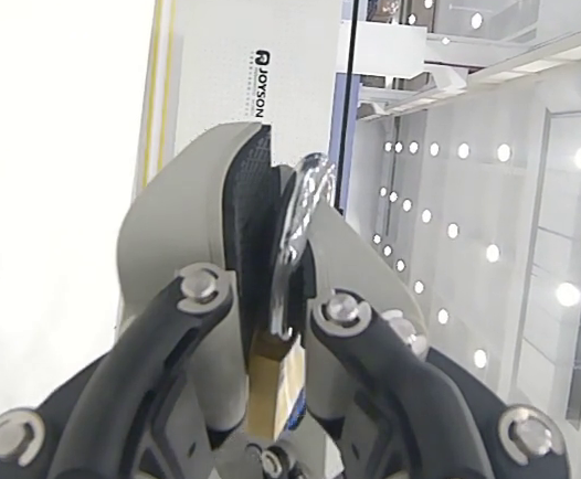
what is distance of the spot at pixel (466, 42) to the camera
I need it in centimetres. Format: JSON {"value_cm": 774.2}
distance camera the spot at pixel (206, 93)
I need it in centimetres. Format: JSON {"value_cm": 323.2}
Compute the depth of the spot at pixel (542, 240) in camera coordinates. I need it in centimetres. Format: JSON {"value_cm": 793.6}
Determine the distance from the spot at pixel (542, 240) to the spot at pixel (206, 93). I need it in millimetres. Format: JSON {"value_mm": 6441}
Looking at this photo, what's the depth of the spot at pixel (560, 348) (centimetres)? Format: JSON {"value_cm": 776.3}
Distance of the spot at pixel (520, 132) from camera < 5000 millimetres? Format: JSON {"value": false}
